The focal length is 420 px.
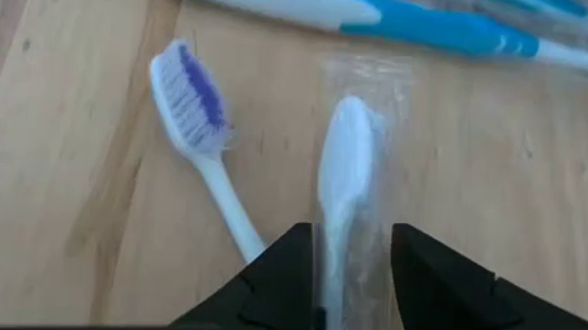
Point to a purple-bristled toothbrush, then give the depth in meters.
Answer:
(200, 101), 0.112 meters

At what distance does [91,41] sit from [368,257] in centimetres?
10.3

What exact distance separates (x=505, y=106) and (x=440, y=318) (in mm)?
78

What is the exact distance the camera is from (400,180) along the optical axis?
0.119 metres

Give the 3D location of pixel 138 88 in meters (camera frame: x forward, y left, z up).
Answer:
(0.125, 0.045, 0.023)

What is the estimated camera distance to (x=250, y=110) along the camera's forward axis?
0.124 metres

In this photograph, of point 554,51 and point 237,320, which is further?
point 554,51

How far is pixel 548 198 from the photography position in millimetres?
117

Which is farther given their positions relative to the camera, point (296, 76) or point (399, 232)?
point (296, 76)

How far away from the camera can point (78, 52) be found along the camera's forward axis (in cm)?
12.8

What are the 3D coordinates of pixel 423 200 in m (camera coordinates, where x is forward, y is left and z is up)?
(0.117, -0.036, -0.010)

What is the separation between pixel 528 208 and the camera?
0.382ft

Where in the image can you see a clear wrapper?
(344, 179)

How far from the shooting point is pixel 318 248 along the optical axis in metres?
0.111

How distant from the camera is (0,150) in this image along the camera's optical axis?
0.394ft

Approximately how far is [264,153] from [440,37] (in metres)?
0.064

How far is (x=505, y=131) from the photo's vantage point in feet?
0.403

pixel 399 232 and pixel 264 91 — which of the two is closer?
pixel 399 232

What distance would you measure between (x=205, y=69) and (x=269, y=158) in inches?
1.17
